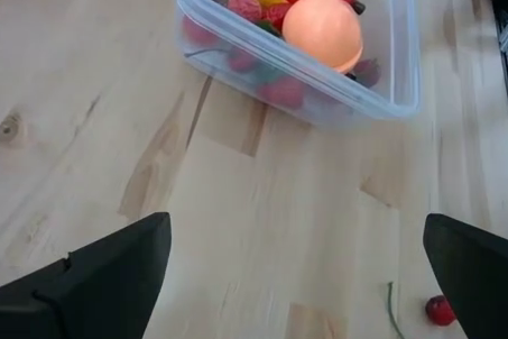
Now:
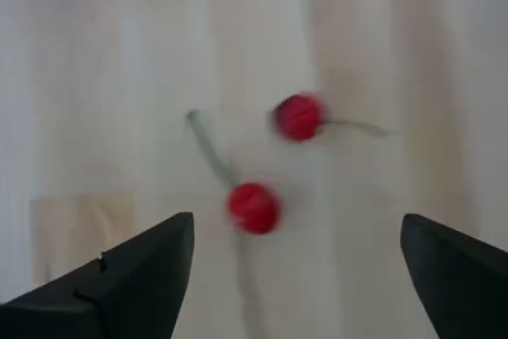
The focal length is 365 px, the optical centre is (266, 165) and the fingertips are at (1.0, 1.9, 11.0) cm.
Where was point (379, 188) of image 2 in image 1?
out of view
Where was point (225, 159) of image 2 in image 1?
[396, 319]
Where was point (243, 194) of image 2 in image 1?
out of view
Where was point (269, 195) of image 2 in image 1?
out of view
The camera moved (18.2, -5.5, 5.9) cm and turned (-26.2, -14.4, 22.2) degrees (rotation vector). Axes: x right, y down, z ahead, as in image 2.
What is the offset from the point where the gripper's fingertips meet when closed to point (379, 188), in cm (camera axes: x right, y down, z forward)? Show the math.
Same point in image 1: out of view, so can't triangulate
Estimated depth ≈ 18.0 cm
Right of the camera = (x − centre x) × depth ÷ focal length = (379 − 266) × 18.0 ÷ 365 = 5.6 cm
Down from the camera = (y − centre y) × depth ÷ focal length = (188 − 165) × 18.0 ÷ 365 = 1.1 cm
From the fingertips = (right, down, depth) − fingertips = (5.6, 1.1, 18.0) − (1.0, 1.9, 11.0) = (4.6, -0.8, 7.0) cm
Between the fingers? no
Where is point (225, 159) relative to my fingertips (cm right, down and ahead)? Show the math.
Same point in image 1: (396, 319)
Lens distortion: small
With the camera's turn undone = (396, 319) rotated by (26.2, 14.4, -22.2) degrees = (523, 72)
Disparity in x = 523 − 225 = 298 px
Pixels from centre = 523 − 266 = 257 px
Depth = (focal length × move right − pixels from centre × move ahead) ÷ disparity = (365 × 18.2 − 257 × 5.9) ÷ 298 = (6643 − 1516.3) ÷ 298 = 5126.7 ÷ 298 = 17.2 cm
Right of the camera = (x − centre x) × depth ÷ focal length = (225 − 266) × 17.2 ÷ 365 = -1.9 cm
Down from the camera = (y − centre y) × depth ÷ focal length = (159 − 165) × 17.2 ÷ 365 = -0.3 cm
From the fingertips = (right, down, depth) − fingertips = (-1.9, -0.3, 17.2) − (1.0, 1.9, 11.0) = (-2.9, -2.2, 6.2) cm
Between the fingers? no
